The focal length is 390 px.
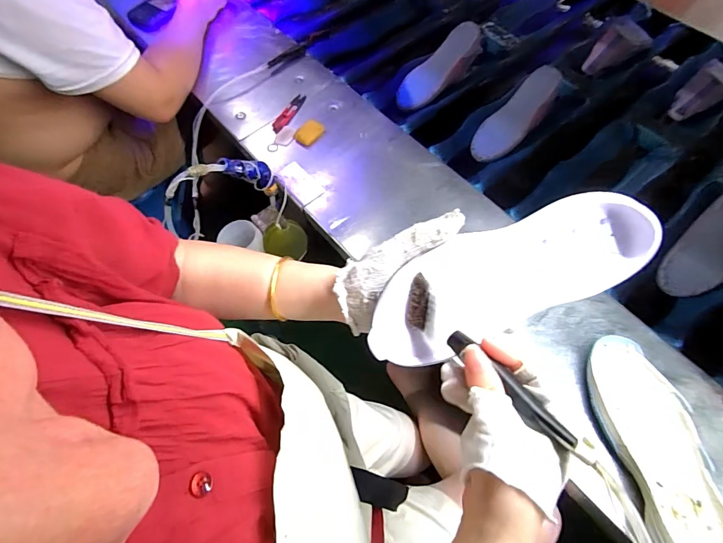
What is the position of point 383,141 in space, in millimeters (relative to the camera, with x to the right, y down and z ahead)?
(40, -233, 704)

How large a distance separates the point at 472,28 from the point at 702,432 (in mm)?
791

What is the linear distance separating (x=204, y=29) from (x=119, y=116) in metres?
0.267

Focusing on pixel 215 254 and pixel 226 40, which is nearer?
pixel 215 254

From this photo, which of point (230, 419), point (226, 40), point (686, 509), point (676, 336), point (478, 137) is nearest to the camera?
point (230, 419)

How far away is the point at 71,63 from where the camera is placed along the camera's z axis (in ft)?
1.903

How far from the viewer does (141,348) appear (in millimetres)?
239

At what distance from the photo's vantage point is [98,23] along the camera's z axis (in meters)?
0.580

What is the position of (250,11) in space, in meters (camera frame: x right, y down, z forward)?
(-0.257, -0.599, 0.906)

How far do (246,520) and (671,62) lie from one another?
131.4cm

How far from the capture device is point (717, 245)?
0.602m

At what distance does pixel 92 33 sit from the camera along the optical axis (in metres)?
0.575

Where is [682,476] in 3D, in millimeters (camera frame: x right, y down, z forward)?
(364, 232, 445)

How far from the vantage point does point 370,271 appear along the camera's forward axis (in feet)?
1.048

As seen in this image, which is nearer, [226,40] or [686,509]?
[686,509]

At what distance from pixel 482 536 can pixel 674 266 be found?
604 mm

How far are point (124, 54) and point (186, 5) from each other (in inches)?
11.36

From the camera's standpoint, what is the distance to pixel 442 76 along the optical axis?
811 mm

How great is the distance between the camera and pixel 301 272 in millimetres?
364

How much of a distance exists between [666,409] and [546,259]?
1.065 feet

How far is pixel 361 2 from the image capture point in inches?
40.14

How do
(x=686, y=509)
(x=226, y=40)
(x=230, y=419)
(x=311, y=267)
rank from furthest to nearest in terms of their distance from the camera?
(x=226, y=40) → (x=686, y=509) → (x=311, y=267) → (x=230, y=419)

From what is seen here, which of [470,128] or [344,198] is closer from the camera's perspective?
[344,198]
